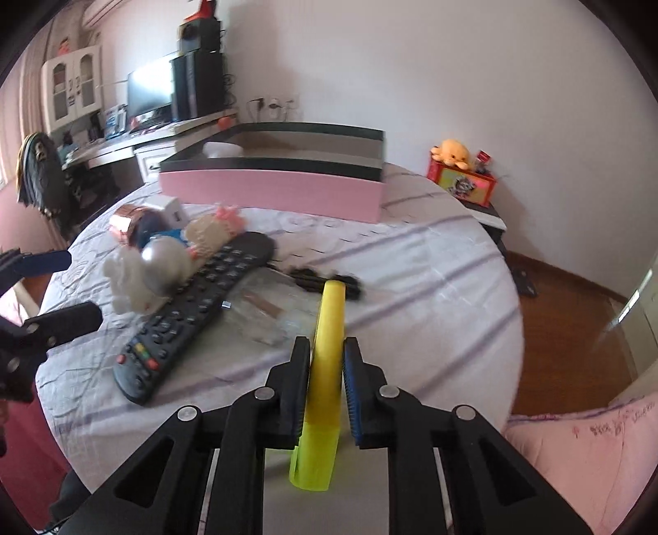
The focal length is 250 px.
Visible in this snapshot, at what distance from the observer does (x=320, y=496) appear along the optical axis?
83mm

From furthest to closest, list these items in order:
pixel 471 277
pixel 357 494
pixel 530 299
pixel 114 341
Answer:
pixel 530 299 > pixel 471 277 > pixel 114 341 > pixel 357 494

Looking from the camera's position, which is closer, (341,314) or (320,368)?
(320,368)

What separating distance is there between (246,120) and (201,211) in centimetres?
129.4

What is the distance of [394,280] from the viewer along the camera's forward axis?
188 mm

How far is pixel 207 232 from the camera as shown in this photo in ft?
0.591

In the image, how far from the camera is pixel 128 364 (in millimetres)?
113

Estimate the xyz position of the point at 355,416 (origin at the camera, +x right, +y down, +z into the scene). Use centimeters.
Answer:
(0.9, 4.0, 6.8)

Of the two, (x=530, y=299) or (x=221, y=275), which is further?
(x=530, y=299)

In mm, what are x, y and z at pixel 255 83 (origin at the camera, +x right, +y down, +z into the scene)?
(-375, -1083, 1036)

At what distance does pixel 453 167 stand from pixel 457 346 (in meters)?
1.114

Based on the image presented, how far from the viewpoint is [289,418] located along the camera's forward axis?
0.214ft

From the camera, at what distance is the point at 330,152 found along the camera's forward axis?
0.417 metres

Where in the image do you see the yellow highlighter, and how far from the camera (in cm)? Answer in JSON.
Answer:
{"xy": [327, 350], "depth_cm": 10.4}

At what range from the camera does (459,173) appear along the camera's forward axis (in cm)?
97.5

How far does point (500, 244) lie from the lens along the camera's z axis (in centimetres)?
101.4

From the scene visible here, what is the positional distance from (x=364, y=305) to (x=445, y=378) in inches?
2.82

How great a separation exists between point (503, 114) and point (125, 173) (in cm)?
278.2
